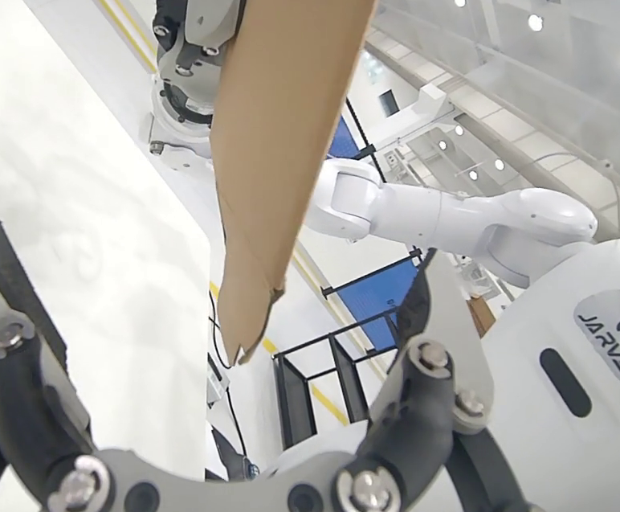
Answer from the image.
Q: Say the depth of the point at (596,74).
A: 392.5 centimetres
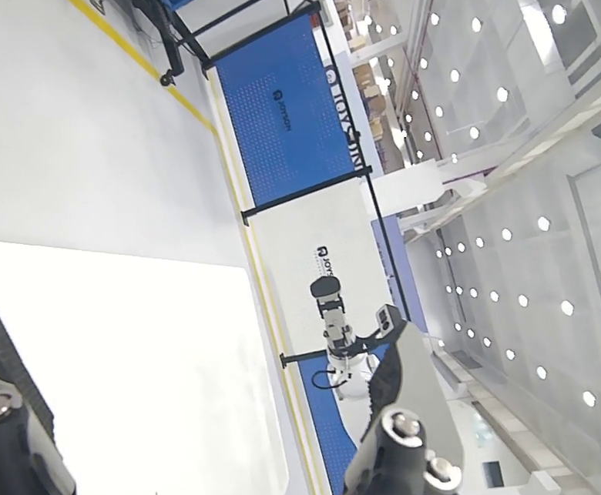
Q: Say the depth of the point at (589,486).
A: 481.0 centimetres
